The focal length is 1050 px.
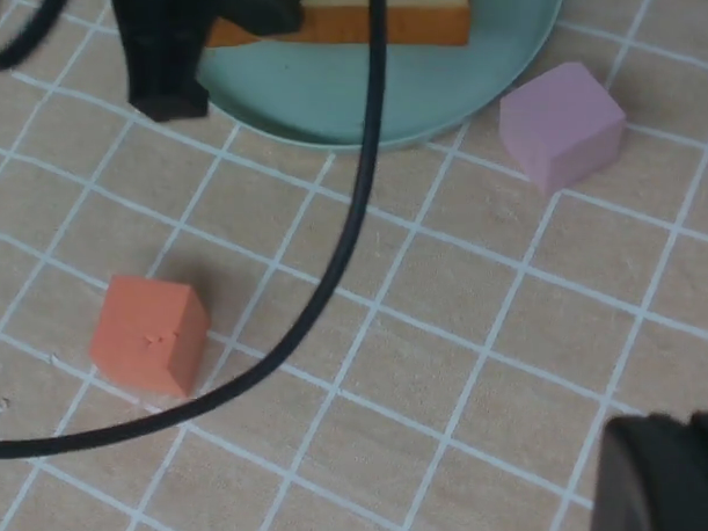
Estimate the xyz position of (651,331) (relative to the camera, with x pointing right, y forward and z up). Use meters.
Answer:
(0.115, 0.424, -0.025)

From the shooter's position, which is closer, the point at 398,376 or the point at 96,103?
the point at 398,376

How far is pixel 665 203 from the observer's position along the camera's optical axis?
0.446 metres

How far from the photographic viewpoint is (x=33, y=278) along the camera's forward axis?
0.459m

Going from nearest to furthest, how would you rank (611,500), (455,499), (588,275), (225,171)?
(611,500)
(455,499)
(588,275)
(225,171)

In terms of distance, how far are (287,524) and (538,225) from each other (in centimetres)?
16.0

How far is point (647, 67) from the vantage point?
472mm

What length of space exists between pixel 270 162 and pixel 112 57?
0.103 meters

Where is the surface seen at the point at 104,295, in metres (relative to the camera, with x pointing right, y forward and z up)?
(-0.109, 0.452, -0.013)

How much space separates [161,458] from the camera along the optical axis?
42.1cm

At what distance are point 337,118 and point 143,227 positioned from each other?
0.330ft

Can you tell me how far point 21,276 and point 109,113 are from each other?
0.295ft

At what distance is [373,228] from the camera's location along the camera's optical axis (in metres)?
0.453

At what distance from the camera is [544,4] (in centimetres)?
47.7

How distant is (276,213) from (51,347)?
0.373ft

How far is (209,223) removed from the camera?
0.462 metres

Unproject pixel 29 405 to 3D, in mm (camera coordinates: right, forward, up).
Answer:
(-137, 435, -59)

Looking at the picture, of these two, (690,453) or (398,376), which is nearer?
(690,453)

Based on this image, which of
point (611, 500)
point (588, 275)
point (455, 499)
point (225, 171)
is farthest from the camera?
point (225, 171)

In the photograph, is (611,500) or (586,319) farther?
(586,319)

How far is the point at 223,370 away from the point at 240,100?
130 mm

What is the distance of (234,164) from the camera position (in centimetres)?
47.3

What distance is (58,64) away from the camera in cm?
50.6
